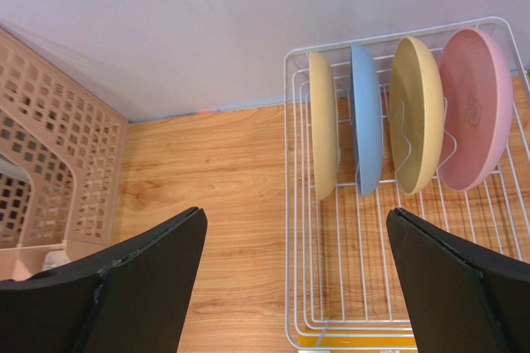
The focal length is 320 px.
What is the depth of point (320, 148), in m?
0.36
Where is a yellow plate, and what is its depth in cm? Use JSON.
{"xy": [424, 135], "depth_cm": 32.6}
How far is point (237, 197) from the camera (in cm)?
53.5
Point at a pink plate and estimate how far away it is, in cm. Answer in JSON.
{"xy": [474, 72], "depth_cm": 37.4}
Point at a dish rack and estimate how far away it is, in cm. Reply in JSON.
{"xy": [509, 214], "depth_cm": 44.4}
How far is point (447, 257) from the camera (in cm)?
8.7
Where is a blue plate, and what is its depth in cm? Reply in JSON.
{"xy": [365, 114], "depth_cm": 33.8}
